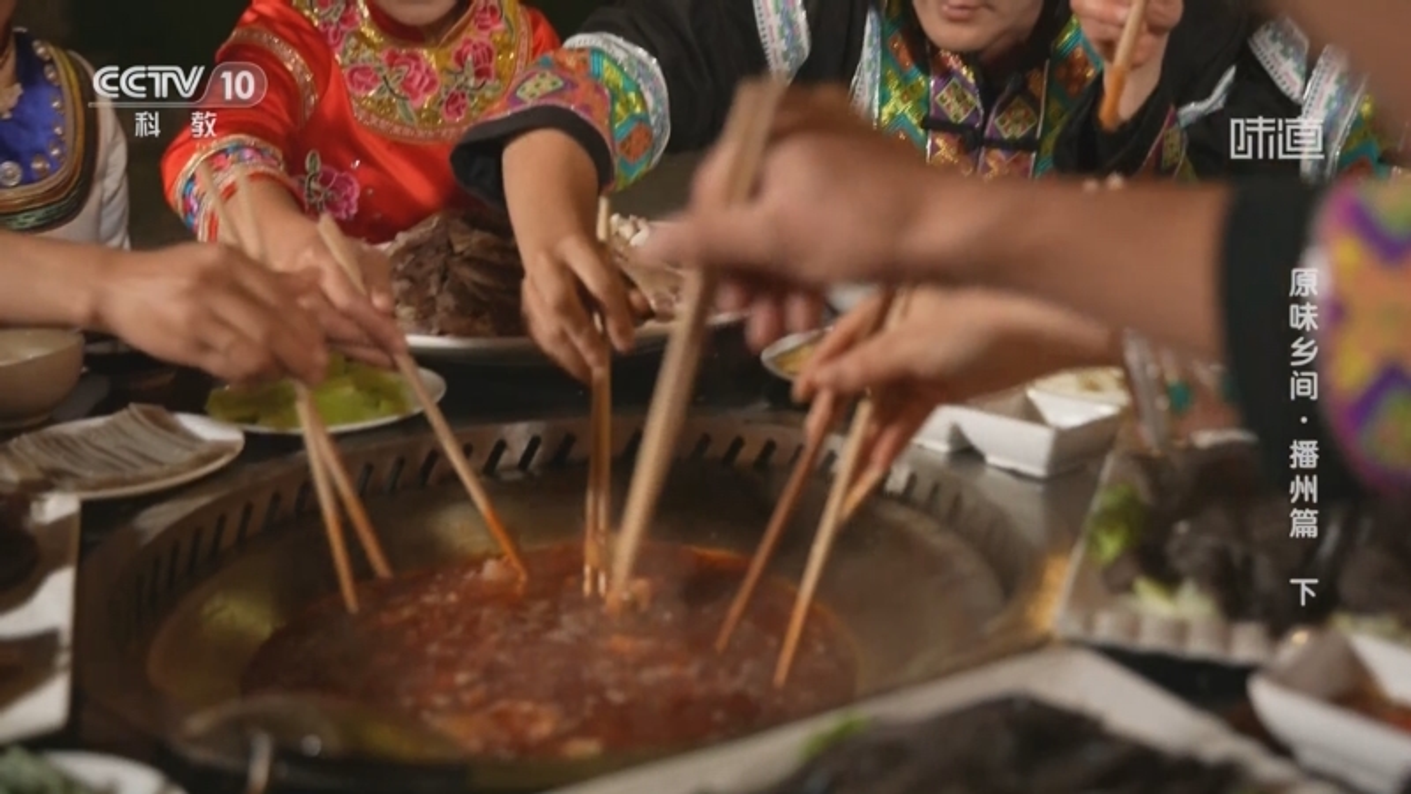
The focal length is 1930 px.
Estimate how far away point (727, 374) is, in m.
1.271
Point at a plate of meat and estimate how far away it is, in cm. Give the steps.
Pixel: (487, 288)
Edges: (392, 284), (738, 316)
Size in the image = sqrt((738 - 392)**2 + (316 - 284)**2) = 347 px
True size ~ 24.4 cm
Depth = focal length * true size / size in the image = 1930 * 24.4 / 347 = 135.7 cm
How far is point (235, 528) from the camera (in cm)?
107.3
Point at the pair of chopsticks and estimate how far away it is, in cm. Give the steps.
Pixel: (686, 339)
Edges: (612, 609), (766, 80)
Size in the image = sqrt((766 - 612)**2 + (609 - 80)**2) = 551 px
True size ~ 25.3 cm
Depth = focal length * true size / size in the image = 1930 * 25.3 / 551 = 88.6 cm
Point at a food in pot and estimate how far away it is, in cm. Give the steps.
Pixel: (561, 655)
Edges: (260, 650), (852, 660)
Size in the image = sqrt((852 - 260)**2 + (660 - 650)**2) = 592 px
True size ~ 30.4 cm
Depth = focal length * true size / size in the image = 1930 * 30.4 / 592 = 99.1 cm
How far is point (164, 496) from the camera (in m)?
1.070
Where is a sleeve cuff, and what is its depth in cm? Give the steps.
Pixel: (1267, 323)
Edges: (1253, 182), (1330, 500)
Size in the image = sqrt((1330 - 1253)**2 + (500 - 182)**2) = 327 px
True size ~ 12.8 cm
Depth = focal length * true size / size in the image = 1930 * 12.8 / 327 = 75.5 cm
